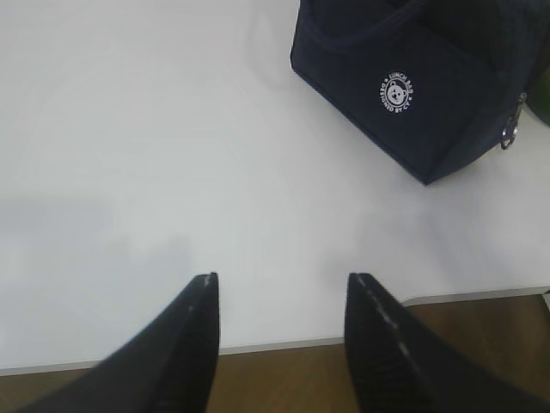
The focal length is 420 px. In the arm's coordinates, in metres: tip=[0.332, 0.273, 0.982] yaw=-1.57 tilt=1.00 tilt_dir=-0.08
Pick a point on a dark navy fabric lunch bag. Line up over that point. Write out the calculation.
Dark navy fabric lunch bag: pixel (432, 77)
Spot straight below the gripper: below the image
Offset right in the image: about 0.116 m
Offset up in the image: about 0.206 m
Image right, in the arm's axes = (cos(yaw), sin(yaw)) = (cos(-1.57), sin(-1.57)) = (0.001, -1.000)
Image up, in the arm's axes = (-sin(yaw), cos(yaw)) = (1.000, 0.001)
Move = offset right * image right + offset up * image up = 0.116 * (0.001, -1.000) + 0.206 * (1.000, 0.001) = (0.206, -0.116) m
Target = tip + move = (0.332, 0.273) + (0.206, -0.116) = (0.538, 0.157) m
Distance to move = sqrt(0.206^2 + (-0.116)^2) = 0.236 m
Lined up before moving (within 0.02 m)? 0.236 >= 0.02, so no
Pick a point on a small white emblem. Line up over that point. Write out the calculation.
Small white emblem: pixel (396, 89)
Spot straight below the gripper: below the image
Offset right in the image: about 0.102 m
Offset up in the image: about 0.222 m
Image right, in the arm's axes = (cos(yaw), sin(yaw)) = (cos(-1.57), sin(-1.57)) = (0.001, -1.000)
Image up, in the arm's axes = (-sin(yaw), cos(yaw)) = (1.000, 0.001)
Move = offset right * image right + offset up * image up = 0.102 * (0.001, -1.000) + 0.222 * (1.000, 0.001) = (0.222, -0.102) m
Target = tip + move = (0.332, 0.273) + (0.222, -0.102) = (0.554, 0.171) m
Distance to move = sqrt(0.222^2 + (-0.102)^2) = 0.244 m
Lined up before moving (within 0.02 m)? 0.244 >= 0.02, so no
